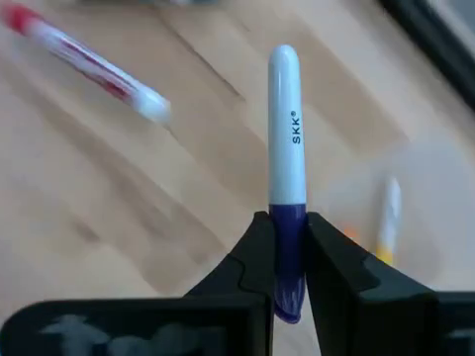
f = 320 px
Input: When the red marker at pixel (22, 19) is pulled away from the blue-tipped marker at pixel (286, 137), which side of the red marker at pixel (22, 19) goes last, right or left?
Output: right
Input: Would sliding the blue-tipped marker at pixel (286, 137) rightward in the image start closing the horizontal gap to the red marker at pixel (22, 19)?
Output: no
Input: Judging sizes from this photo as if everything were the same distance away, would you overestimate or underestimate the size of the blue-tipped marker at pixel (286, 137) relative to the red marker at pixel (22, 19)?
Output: overestimate
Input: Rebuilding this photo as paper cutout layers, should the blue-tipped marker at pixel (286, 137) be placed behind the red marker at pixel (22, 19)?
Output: no
